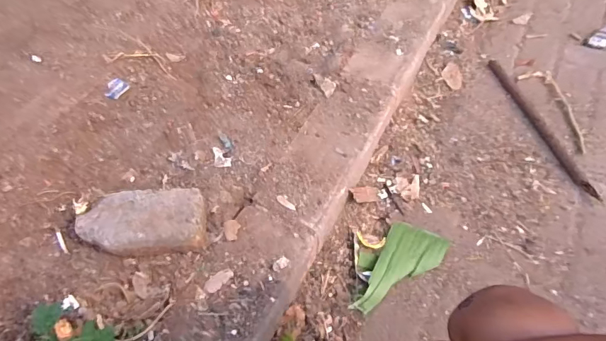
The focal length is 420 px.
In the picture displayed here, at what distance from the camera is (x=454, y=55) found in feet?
3.943

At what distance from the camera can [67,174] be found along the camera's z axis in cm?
85.1

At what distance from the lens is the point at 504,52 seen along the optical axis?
1236 mm

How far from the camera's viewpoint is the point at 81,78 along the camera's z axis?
1.004m

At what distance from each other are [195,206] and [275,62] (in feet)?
1.546

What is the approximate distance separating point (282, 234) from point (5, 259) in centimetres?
46.4

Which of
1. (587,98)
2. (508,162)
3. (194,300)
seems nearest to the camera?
(194,300)

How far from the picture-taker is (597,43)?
1273 millimetres

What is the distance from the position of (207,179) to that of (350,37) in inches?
21.51

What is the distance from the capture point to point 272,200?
2.621ft

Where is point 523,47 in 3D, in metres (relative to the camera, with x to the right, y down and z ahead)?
(0.651, -0.365, 1.254)

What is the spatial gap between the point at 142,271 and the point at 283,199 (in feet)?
0.898

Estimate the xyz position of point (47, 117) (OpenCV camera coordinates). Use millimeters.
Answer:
(-559, -115, 929)

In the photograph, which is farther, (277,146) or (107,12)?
(107,12)

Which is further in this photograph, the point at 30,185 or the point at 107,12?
the point at 107,12

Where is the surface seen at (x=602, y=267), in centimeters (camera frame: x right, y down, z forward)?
(58.6, 18.9, 83.0)

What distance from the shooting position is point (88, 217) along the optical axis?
70.4cm

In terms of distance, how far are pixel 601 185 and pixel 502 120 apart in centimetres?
25.6

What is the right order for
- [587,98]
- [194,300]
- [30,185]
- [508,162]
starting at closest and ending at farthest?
[194,300], [30,185], [508,162], [587,98]

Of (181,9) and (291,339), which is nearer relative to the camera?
(291,339)

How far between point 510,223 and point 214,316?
62.8 cm

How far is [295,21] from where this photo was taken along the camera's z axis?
3.712 ft

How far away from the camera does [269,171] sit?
2.758ft
